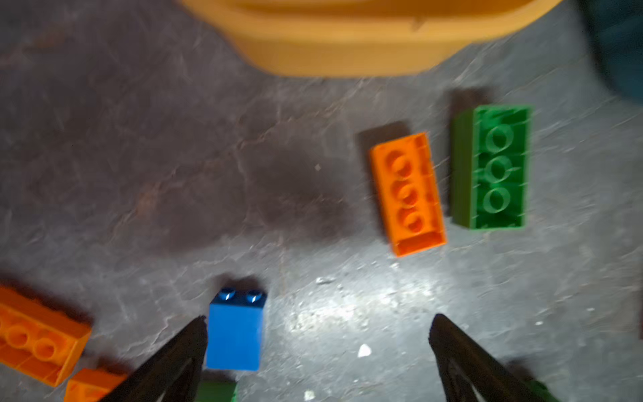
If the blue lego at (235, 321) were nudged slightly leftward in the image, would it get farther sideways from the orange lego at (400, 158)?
yes

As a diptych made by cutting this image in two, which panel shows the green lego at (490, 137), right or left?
right

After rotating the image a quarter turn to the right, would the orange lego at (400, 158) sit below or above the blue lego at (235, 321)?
below

